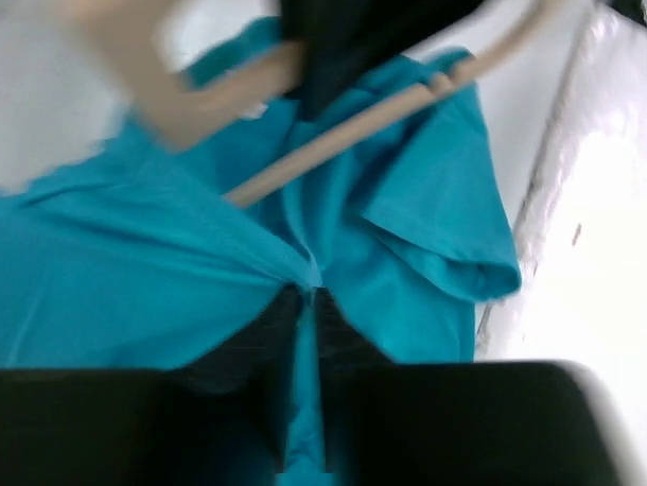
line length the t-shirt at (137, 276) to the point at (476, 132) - 10 in
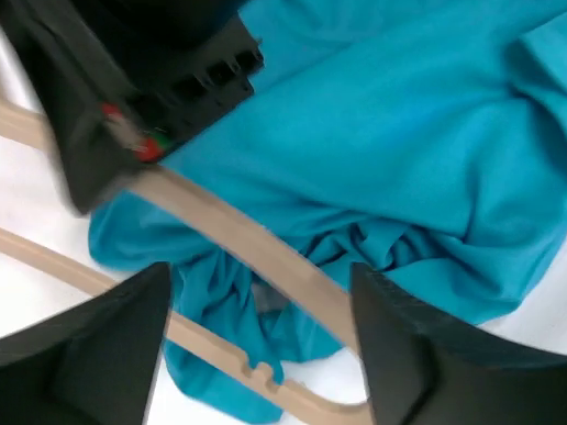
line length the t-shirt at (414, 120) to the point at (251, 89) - 7 in
